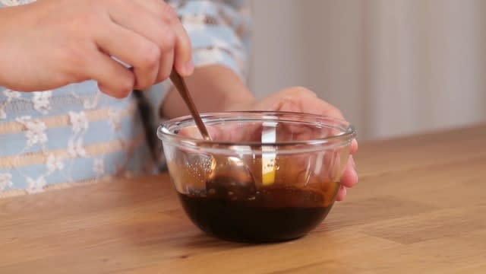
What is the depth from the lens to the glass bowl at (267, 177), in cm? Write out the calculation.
Edge pixels: (156, 133), (355, 133)
Real size across the view ≈ 17.0 cm
Apparent size = 355 - 156 = 199 px
Focal length ≈ 870 px
Distance from the camera = focal length × real size / apparent size = 870 × 17.0 / 199 = 74.3 cm
